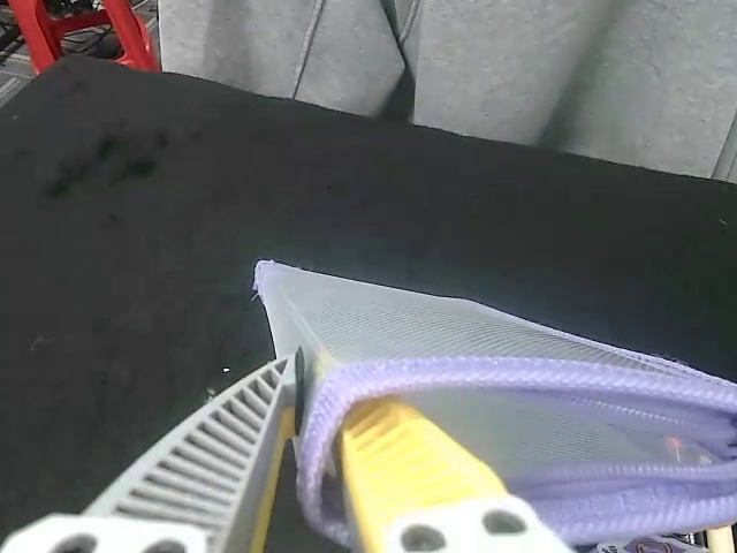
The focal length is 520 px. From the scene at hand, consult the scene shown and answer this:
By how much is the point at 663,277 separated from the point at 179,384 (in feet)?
1.033

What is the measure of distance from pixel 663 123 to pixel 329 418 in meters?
0.492

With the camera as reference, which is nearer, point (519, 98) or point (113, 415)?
point (113, 415)

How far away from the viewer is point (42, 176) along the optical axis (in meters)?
0.411

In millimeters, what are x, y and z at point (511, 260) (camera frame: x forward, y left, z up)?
(354, -106, 6)

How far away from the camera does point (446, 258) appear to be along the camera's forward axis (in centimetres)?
35.7

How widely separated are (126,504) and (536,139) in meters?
0.484

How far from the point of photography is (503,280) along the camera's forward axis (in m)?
0.346

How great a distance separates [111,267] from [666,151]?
48.7 centimetres

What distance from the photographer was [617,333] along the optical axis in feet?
1.060

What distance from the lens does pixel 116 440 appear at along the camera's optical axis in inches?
11.64

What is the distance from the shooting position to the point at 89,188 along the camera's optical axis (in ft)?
1.323

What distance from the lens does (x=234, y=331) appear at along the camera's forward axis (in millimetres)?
332

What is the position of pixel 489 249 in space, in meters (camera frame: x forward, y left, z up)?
(0.360, -0.092, 0.014)

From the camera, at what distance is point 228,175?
40.5cm

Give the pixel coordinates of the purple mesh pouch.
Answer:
(462, 347)

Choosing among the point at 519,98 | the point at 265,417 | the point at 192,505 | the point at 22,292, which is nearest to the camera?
the point at 192,505

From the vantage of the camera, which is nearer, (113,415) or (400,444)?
(400,444)
